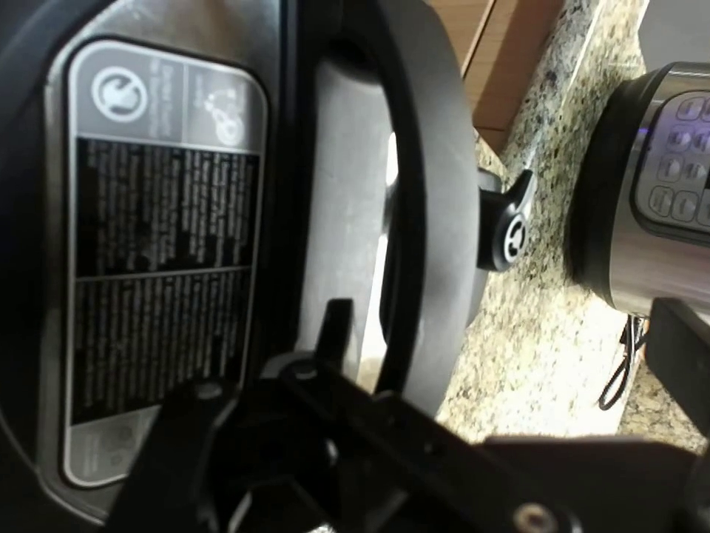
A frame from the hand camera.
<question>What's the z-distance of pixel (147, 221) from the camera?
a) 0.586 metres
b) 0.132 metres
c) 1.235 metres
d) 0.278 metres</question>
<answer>b)</answer>
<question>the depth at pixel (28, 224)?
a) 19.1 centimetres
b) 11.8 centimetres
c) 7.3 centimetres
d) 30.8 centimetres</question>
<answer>b)</answer>
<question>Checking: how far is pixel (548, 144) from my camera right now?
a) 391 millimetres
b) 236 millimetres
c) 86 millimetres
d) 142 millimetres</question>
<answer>a)</answer>
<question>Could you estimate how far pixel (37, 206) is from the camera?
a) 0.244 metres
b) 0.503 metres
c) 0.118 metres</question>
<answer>c)</answer>
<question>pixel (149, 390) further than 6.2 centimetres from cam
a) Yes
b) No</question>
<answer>a)</answer>
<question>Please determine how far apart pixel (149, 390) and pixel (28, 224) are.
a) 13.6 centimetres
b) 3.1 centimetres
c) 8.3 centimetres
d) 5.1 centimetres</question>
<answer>d)</answer>
